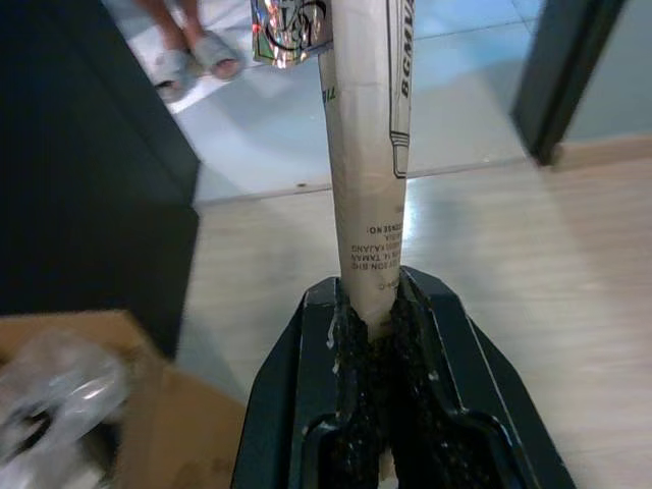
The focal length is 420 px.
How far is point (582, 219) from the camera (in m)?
0.840
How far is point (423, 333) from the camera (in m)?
0.069
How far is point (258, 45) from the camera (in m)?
0.084
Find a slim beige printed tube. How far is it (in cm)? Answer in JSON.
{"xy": [367, 153], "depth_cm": 7.2}
